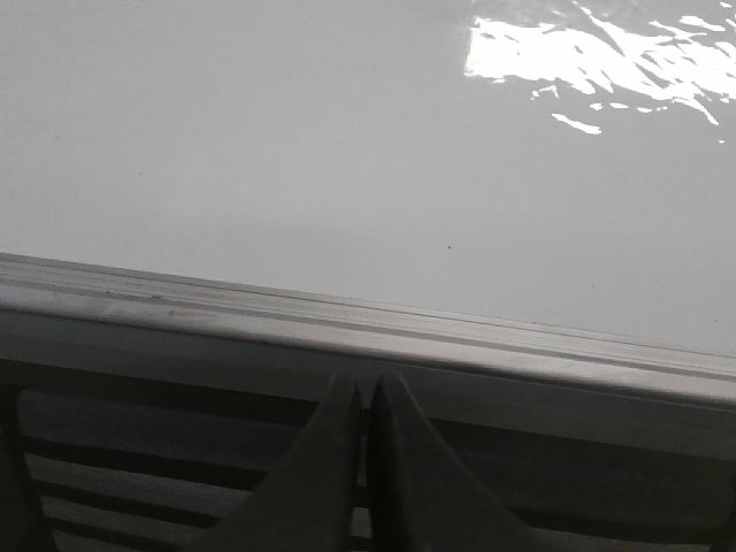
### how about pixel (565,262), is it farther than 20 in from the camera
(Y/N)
N

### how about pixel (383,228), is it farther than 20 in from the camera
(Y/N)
N

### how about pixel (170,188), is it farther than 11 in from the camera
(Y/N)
N

